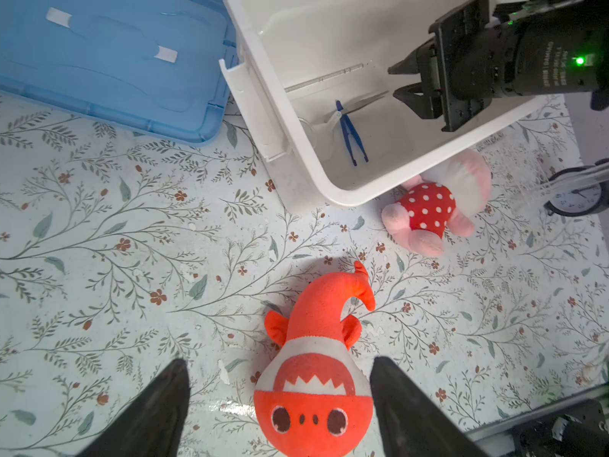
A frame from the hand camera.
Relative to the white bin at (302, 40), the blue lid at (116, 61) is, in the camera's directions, 25.8 centimeters to the left, 2.9 centimeters down and 0.4 centimeters back.
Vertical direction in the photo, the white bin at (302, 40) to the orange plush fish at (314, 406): down.
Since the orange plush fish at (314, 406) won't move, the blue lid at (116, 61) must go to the right in the image to meet it.
